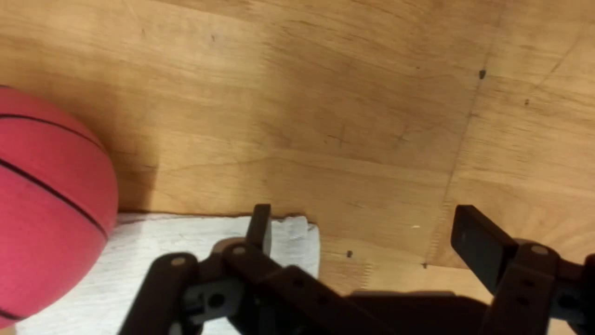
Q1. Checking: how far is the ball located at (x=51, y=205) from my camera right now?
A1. 6.0 in

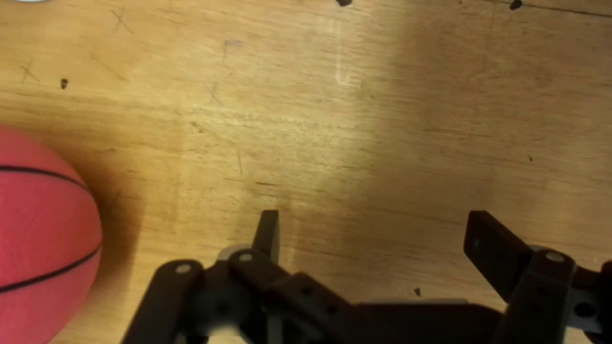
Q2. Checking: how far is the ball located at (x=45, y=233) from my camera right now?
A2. 5.6 in

